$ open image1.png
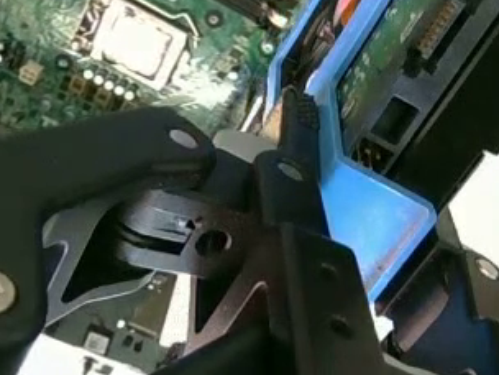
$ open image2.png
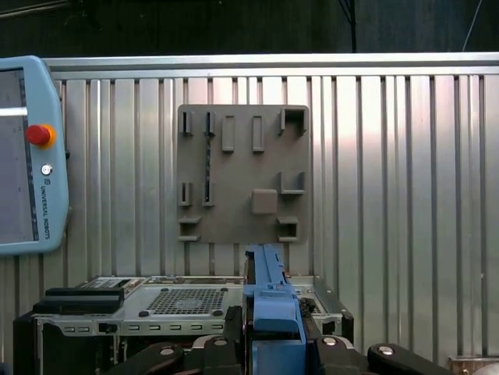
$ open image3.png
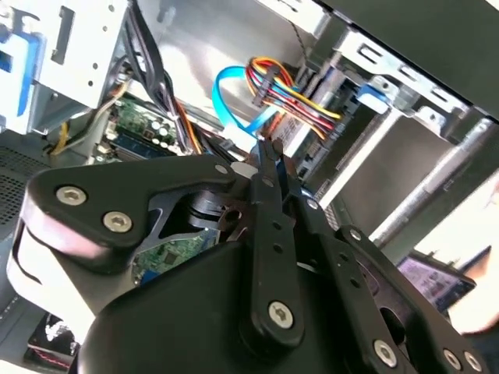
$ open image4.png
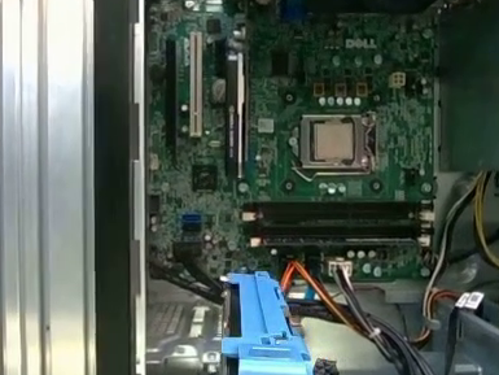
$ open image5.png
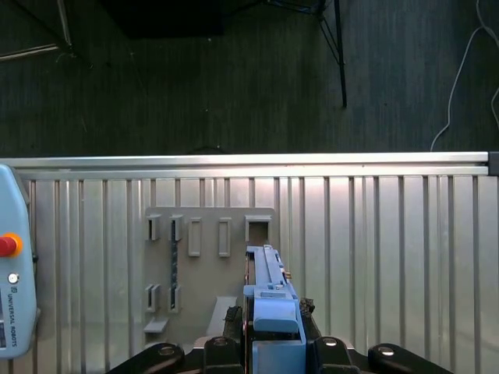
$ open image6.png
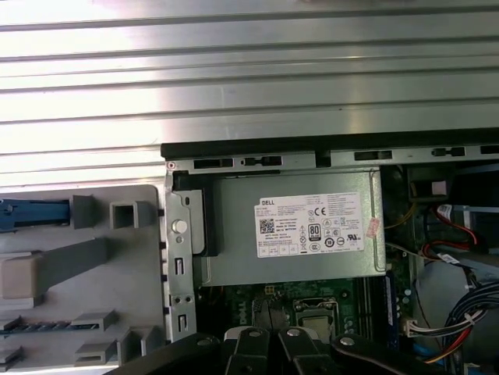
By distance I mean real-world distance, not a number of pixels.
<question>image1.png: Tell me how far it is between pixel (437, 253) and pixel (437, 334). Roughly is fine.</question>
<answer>approx. 19 mm</answer>
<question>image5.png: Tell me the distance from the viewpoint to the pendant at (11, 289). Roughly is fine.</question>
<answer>approx. 457 mm</answer>
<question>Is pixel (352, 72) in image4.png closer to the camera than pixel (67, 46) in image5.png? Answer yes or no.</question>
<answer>yes</answer>
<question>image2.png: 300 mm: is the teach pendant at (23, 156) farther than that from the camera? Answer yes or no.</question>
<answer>yes</answer>
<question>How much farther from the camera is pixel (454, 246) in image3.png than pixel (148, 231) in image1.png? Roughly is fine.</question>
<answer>324 mm</answer>
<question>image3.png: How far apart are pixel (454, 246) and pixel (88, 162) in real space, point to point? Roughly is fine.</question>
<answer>approx. 496 mm</answer>
